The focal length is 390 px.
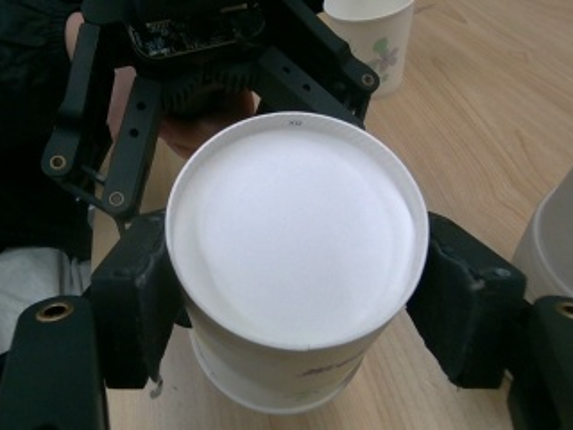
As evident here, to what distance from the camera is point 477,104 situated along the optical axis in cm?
33.1

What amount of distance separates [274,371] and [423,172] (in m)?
0.25

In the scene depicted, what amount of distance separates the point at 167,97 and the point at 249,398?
10.5 cm

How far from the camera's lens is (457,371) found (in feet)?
0.25

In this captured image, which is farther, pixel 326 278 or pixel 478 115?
pixel 478 115

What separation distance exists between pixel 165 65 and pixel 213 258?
88 mm

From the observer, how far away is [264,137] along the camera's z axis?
93 millimetres

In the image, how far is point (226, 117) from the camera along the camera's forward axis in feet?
0.62

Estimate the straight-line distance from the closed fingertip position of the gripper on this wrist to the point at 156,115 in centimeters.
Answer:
6.8

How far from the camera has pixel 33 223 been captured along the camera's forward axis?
334 millimetres

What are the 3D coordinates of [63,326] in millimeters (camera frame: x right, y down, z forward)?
(-36, 18, 61)

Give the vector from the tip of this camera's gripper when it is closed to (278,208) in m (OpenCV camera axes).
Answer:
(-0.002, -0.008, -0.027)

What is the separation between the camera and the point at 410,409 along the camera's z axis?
208mm

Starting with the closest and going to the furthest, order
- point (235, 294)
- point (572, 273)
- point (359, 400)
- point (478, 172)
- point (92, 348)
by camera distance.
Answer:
point (92, 348) < point (235, 294) < point (572, 273) < point (359, 400) < point (478, 172)

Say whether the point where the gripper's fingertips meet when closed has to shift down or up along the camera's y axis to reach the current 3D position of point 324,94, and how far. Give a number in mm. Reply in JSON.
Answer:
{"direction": "up", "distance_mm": 52}

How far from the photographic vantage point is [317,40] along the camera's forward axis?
0.503 ft

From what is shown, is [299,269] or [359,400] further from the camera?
[359,400]

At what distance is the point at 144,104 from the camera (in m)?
0.14

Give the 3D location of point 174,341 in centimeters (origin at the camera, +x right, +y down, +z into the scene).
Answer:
(-7.6, 8.5, 25.7)

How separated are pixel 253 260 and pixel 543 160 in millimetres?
282

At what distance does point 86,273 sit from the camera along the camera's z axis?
340 mm

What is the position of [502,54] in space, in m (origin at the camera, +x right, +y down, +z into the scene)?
(0.192, -0.144, 0.362)

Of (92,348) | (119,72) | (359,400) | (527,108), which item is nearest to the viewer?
(92,348)

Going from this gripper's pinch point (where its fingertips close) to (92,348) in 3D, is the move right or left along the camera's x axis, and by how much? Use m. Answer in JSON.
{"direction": "left", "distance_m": 0.029}

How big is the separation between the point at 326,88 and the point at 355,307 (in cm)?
11.3

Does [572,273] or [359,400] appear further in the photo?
[359,400]
